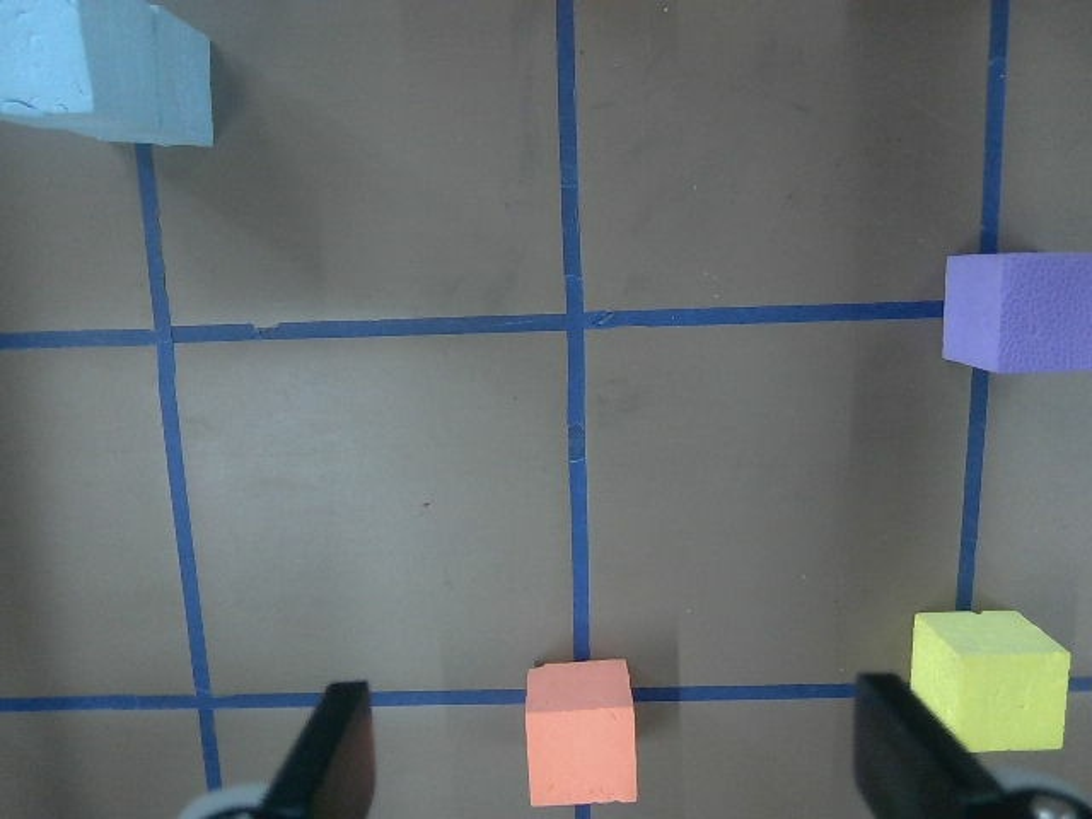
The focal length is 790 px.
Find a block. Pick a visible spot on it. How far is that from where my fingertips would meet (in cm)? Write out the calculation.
Where the fingertips would meet: at (607, 695), depth ≈ 16.0 cm
Block: at (582, 726), depth ≈ 44.3 cm
Ahead = object depth - fingertip depth = 44.3 - 16.0 = 28.3 cm
Right of the fingertips ≈ 0.7 cm
Down from the fingertips ≈ 11.9 cm
Total distance = √(ahead² + right² + down²) = √(28.3² + 0.7² + 11.9²) = 30.7 cm
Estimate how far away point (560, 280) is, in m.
0.460
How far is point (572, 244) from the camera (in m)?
0.456
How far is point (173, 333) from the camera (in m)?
0.471
